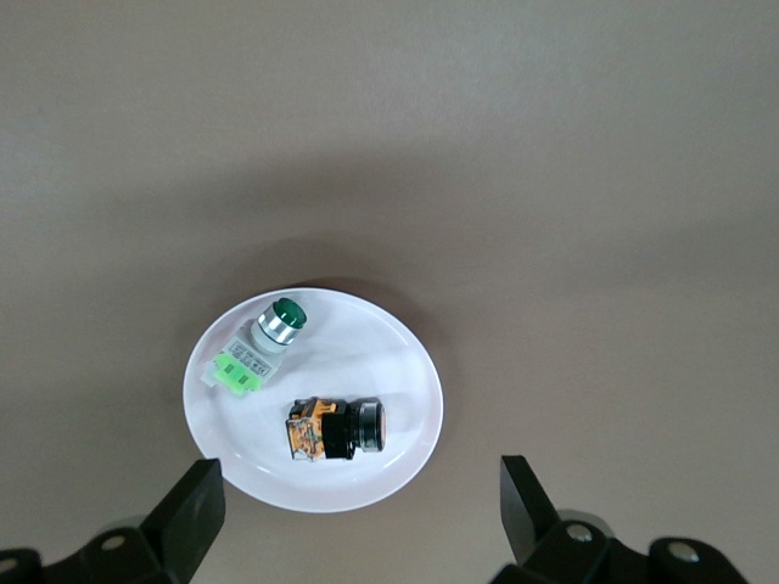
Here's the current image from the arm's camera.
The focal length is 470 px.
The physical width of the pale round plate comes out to 0.183 metres.
